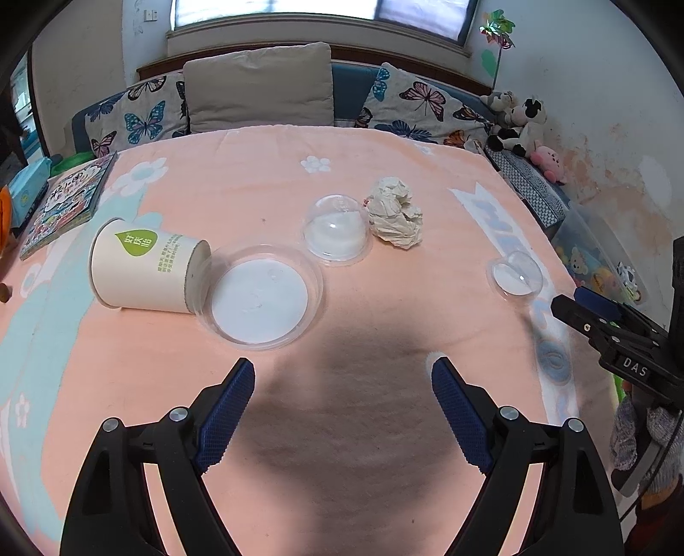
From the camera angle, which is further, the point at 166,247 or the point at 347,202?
the point at 347,202

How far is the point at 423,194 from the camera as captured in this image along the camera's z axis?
0.305 meters

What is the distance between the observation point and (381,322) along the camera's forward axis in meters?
0.195

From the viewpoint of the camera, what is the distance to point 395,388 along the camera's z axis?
0.167 meters

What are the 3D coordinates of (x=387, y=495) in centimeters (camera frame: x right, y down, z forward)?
(2.9, 12.7, 12.5)

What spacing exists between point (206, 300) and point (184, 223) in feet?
0.341

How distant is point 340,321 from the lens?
0.626 feet

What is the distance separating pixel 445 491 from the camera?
0.418ft

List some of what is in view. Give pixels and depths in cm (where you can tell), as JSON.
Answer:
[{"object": "flat clear lid", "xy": [262, 297]}, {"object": "paper cup", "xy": [145, 269], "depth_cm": 13.3}]

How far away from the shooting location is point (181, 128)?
773mm

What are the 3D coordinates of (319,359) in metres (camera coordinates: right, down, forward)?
(-0.014, 0.046, 0.172)

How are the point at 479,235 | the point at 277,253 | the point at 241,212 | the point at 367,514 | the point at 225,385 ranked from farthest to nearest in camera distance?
the point at 479,235, the point at 241,212, the point at 277,253, the point at 367,514, the point at 225,385

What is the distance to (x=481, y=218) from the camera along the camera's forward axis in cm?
30.3

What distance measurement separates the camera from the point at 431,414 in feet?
0.521

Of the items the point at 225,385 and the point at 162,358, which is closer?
the point at 225,385

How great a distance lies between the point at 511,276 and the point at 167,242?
32.1 cm

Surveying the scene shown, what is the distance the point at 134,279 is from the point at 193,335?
60 millimetres

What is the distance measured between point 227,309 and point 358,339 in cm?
9.9
